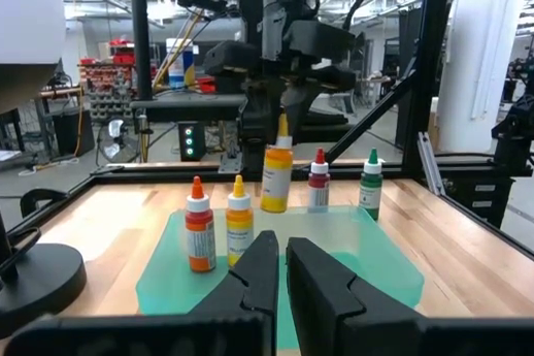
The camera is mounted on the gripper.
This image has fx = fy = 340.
Does nudging the red bottle at [319, 175] on its right side, as the camera sees it, move it farther or closer, relative to the orange-topped bottle at [200, 225]? Answer: closer
Which side of the orange-topped bottle at [200, 225] is the midpoint between the orange-topped bottle at [200, 225] and the red bottle at [319, 175], right or left? Answer: right
